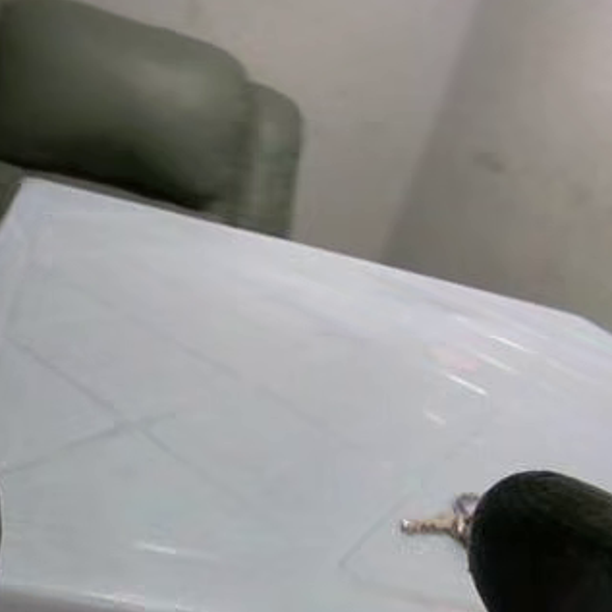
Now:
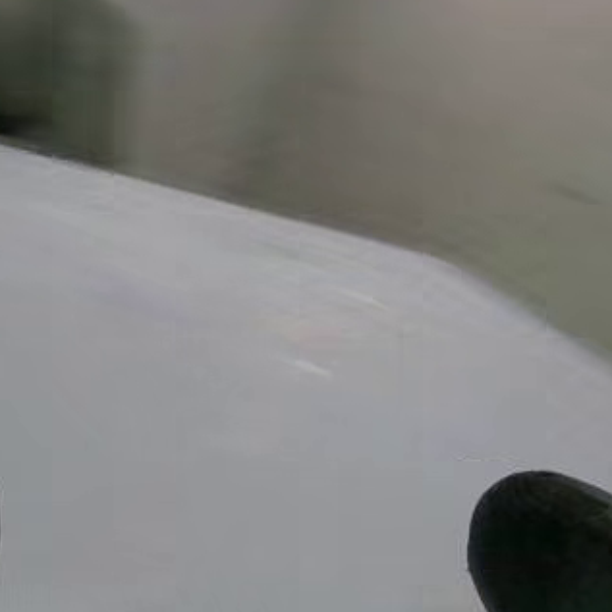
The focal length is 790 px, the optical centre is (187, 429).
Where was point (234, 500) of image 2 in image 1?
[415, 441]
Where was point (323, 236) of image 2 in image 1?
[475, 295]
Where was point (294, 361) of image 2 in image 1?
[452, 376]
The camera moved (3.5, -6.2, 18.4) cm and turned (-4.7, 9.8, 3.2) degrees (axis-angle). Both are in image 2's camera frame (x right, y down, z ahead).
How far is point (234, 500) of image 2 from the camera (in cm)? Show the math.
Match in image 1: (415, 441)
Lens distortion: small
With the camera's turn undone = (415, 441) rotated by (4.7, -9.8, -3.2) degrees = (273, 368)
Disparity in y = 368 - 500 = -132 px
Pixels from centre = 368 - 429 = -61 px
Depth = (focal length × move down - pixels from centre × move ahead) / disparity = (790 × (-6.2) - (-61) × 18.4) / (-132) = (-4898 - (-1122.4)) / (-132) = -3775.6 / (-132) = 28.6 cm
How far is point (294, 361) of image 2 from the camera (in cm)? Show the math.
Match in image 1: (452, 376)
Lens distortion: small
With the camera's turn undone = (452, 376) rotated by (4.7, -9.8, -3.2) degrees = (305, 303)
Disparity in y = 303 - 361 = -58 px
Pixels from centre = 303 - 429 = -126 px
Depth = (focal length × move down - pixels from centre × move ahead) / disparity = (790 × (-6.2) - (-126) × 18.4) / (-58) = (-4898 - (-2318.4)) / (-58) = -2579.6 / (-58) = 44.5 cm
